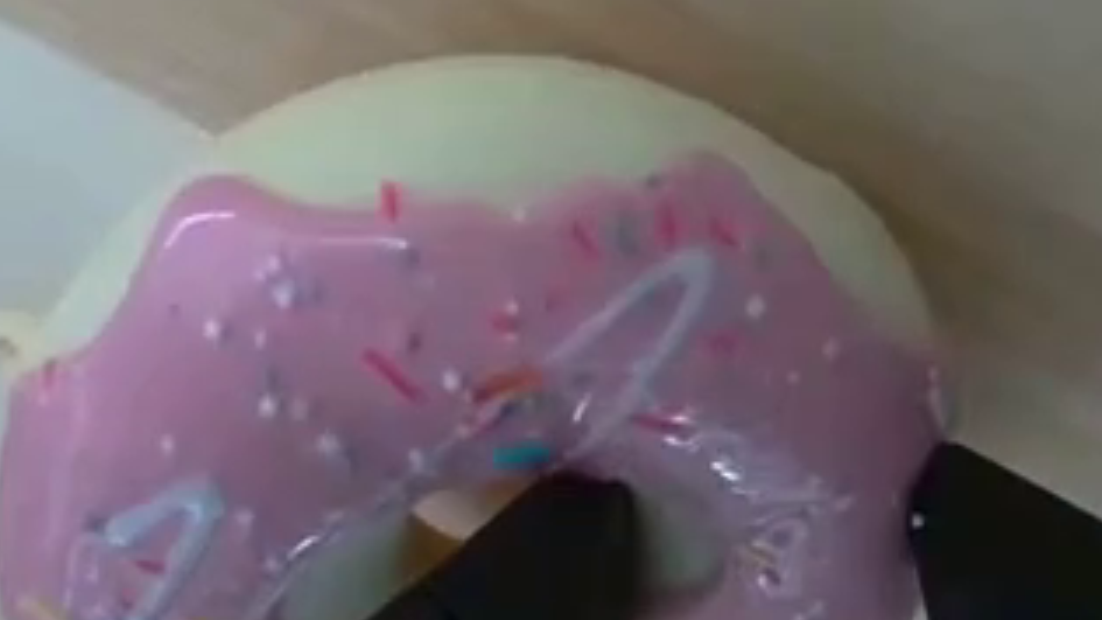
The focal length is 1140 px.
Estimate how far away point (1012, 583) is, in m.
0.081
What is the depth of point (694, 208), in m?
0.087
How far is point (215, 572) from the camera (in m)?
0.091
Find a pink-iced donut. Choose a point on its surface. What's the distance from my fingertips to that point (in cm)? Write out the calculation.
Where the fingertips would meet: pixel (774, 480), depth ≈ 10.9 cm
Pink-iced donut: pixel (362, 345), depth ≈ 8.7 cm
Forward = object depth - fingertip depth = 8.7 - 10.9 = -2.2 cm
Right of the fingertips ≈ -3.4 cm
Down from the fingertips ≈ -1.4 cm
Total distance = √(forward² + right² + down²) = √((-2.2)² + (-3.4)² + (-1.4)²) = 4.3 cm
